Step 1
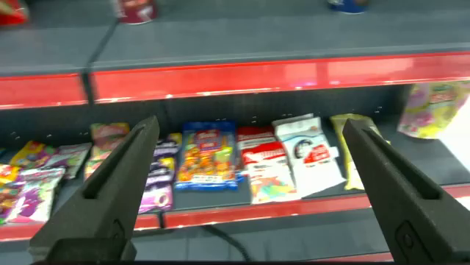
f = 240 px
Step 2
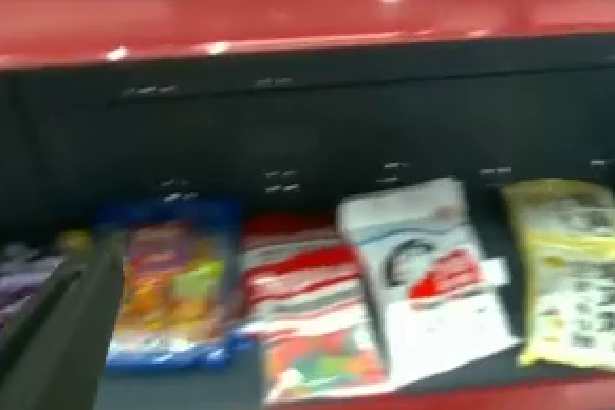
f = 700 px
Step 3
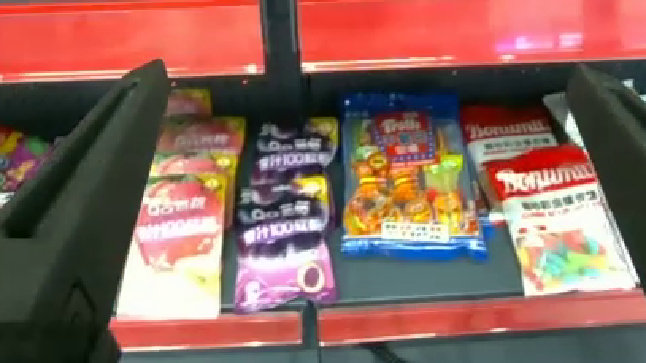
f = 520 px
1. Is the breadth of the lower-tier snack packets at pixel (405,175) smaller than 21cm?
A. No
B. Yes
B.
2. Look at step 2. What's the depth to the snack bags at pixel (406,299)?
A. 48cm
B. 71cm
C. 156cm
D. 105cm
B.
